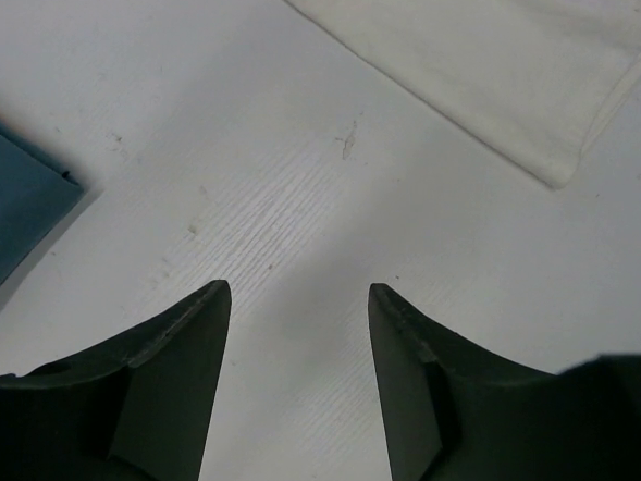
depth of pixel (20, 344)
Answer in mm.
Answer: 304
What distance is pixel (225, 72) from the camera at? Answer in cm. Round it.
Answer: 31
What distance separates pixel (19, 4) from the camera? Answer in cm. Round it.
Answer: 31
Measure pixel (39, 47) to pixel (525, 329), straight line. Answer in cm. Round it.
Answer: 42
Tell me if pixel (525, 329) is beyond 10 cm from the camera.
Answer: yes
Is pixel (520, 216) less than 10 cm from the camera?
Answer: no
